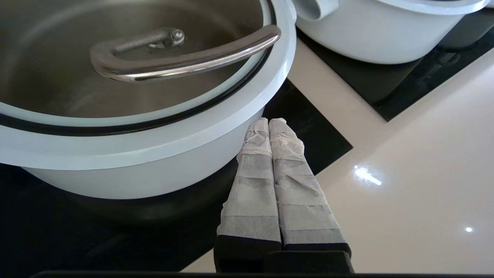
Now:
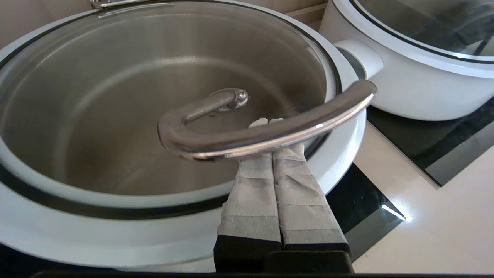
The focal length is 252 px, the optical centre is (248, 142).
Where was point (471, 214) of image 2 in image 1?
[415, 146]
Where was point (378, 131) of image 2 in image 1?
[337, 75]
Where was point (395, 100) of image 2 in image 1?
[352, 43]
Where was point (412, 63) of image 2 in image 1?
[366, 0]
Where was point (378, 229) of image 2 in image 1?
[329, 161]
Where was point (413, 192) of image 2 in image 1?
[365, 128]
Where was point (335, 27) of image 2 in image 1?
out of view
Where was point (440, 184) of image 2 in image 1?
[390, 121]
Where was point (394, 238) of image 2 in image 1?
[344, 167]
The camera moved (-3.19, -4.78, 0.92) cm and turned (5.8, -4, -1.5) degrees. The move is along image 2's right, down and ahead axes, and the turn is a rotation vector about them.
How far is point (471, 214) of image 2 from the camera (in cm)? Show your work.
In image 1: (415, 146)
Lens distortion: small
With the camera's turn undone = (415, 146) rotated by (-5.8, 4, 1.5) degrees = (443, 177)
Shift in y = 177 − 214 = -37 px
Pixels from centre = 177 − 142 = 35 px
Depth = (focal length × move down − pixels from centre × move ahead) ÷ shift = (252 × (-4.78) − 35 × 0.92) ÷ (-37) = (-1204.56 − 32.2) ÷ (-37) = -1236.76 ÷ (-37) = 33.4 cm
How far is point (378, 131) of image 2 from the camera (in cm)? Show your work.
In image 1: (337, 75)
Lens distortion: small
With the camera's turn undone = (337, 75) rotated by (-5.8, 4, 1.5) degrees = (357, 103)
Shift in y = 103 − 131 = -28 px
Pixels from centre = 103 − 142 = -39 px
Depth = (focal length × move down − pixels from centre × move ahead) ÷ shift = (252 × (-4.78) − (-39) × 0.92) ÷ (-28) = (-1204.56 − (-35.88)) ÷ (-28) = -1168.68 ÷ (-28) = 41.7 cm
